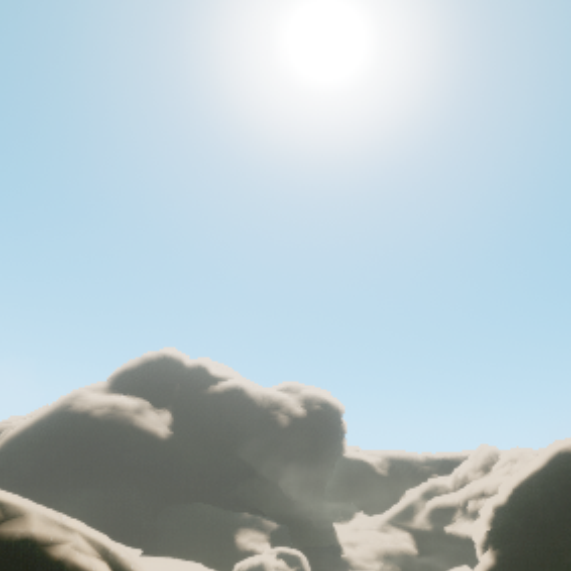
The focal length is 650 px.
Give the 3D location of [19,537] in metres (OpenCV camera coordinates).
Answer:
(-3.47, 3.39, 8.65)

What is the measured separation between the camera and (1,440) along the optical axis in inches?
3041

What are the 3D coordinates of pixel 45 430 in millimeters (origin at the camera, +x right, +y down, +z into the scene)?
(-27268, 17421, 77063)

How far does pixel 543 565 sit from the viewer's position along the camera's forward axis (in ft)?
87.8

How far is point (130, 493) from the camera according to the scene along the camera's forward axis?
69.1m

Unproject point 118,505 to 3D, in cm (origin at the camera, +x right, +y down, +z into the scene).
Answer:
(-1725, 2349, 6788)

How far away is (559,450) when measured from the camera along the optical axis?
29650mm

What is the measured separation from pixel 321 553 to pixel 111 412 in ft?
97.7

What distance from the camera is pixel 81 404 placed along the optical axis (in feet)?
260

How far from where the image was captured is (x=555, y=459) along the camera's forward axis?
97.0 ft

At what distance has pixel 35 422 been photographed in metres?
78.4

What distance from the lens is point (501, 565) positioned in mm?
28507

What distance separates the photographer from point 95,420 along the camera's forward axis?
76738mm
